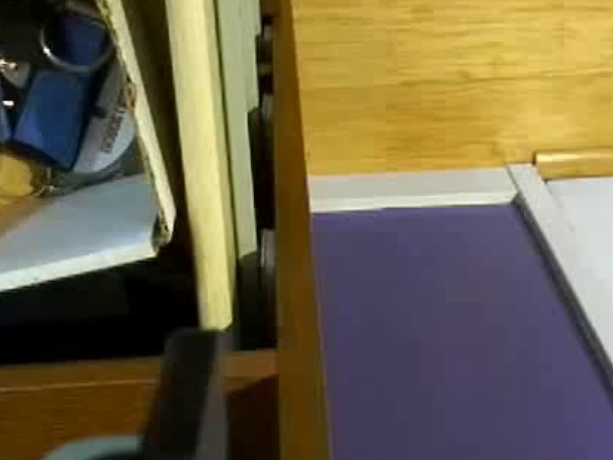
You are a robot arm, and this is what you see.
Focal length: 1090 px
How far would I have to move to get from point [422, 432] to point [83, 376] in a straight line in cm? Roughly is fine. Answer in a sentence.
Answer:
Measured point to point, point [422, 432] and point [83, 376] are 70 cm apart.
What's the straight distance from point [232, 17] over to point [51, 419] in cm? Roughly is fine. Answer in a sentence.
Answer:
Measured point to point, point [232, 17] and point [51, 419] are 16 cm apart.
Is point [51, 419] nearer the camera than point [0, 209], or is it the reverse? Answer in a sentence.
Answer:
Between point [51, 419] and point [0, 209], the one more in the foreground is point [51, 419].
Please compute the straight-line distance between point [471, 71] and point [500, 255]. Report lengths in cm. Roughly is fine. Answer in a sentence.
Answer:
The vector from point [471, 71] to point [500, 255] has a length of 29 cm.
